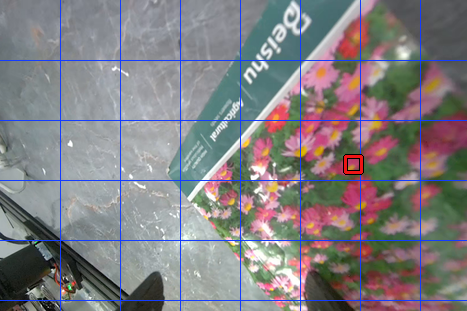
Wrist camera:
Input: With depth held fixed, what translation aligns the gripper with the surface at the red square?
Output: 0.040 metres right and 0.060 metres up
